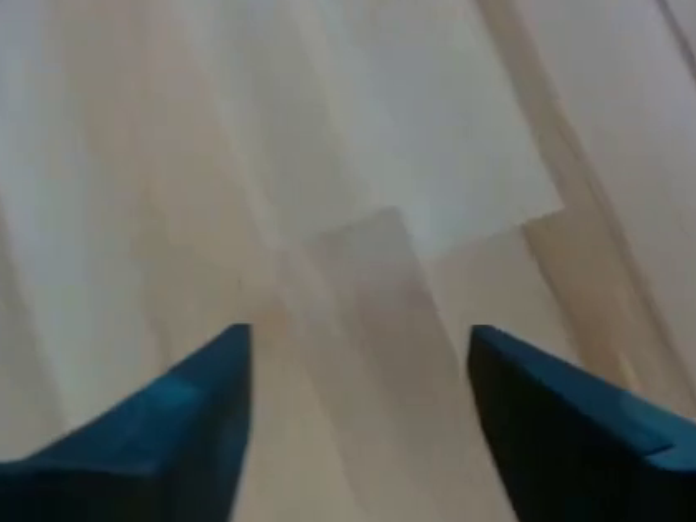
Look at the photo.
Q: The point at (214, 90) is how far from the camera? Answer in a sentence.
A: The camera is separated from the point at (214, 90) by 7.1 inches.
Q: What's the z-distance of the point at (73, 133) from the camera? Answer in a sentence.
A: The range from the camera to the point at (73, 133) is 7.5 inches.
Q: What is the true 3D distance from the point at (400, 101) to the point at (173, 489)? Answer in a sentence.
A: The direct distance between the point at (400, 101) and the point at (173, 489) works out to 5.3 inches.
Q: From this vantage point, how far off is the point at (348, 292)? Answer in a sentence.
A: Relative to the camera, the point at (348, 292) sits at a depth of 6.6 inches.
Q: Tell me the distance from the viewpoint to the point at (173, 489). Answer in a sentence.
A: Measured from the camera, the point at (173, 489) is 2.4 inches away.
